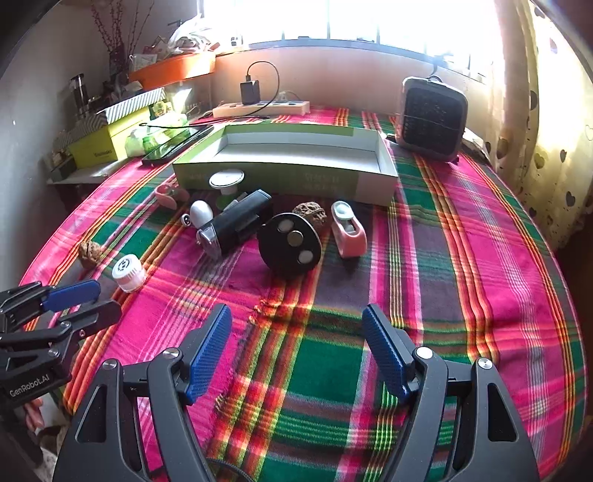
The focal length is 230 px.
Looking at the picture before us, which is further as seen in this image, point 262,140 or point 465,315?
point 262,140

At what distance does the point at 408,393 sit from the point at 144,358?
0.488 ft

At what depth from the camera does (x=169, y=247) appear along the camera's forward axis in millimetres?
183

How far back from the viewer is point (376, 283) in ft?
0.503

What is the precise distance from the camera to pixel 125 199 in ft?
0.831

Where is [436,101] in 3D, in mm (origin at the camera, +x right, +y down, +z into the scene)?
(214, -224, 242)

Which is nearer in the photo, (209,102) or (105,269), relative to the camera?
(105,269)

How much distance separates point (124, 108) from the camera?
1.069 feet

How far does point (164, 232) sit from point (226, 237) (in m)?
0.086

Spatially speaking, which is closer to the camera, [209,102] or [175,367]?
[175,367]

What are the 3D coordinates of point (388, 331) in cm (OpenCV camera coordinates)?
(4.0, 3.5, 8.7)

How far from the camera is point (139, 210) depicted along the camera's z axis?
229 mm

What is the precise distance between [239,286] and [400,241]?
5.35 inches

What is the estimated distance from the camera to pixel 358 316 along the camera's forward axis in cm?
13.2

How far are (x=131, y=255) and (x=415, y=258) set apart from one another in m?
0.233

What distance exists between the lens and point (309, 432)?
0.289ft

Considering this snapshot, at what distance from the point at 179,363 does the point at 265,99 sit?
750mm

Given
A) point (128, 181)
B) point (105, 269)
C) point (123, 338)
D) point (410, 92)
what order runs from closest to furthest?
point (123, 338) < point (105, 269) < point (410, 92) < point (128, 181)

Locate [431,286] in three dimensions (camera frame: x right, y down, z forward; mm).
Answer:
(103, 28, 148)

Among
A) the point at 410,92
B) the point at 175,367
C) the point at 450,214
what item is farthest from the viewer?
the point at 410,92

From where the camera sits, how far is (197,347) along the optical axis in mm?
76

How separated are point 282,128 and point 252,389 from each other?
1.082 feet

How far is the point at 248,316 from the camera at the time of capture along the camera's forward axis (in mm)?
138
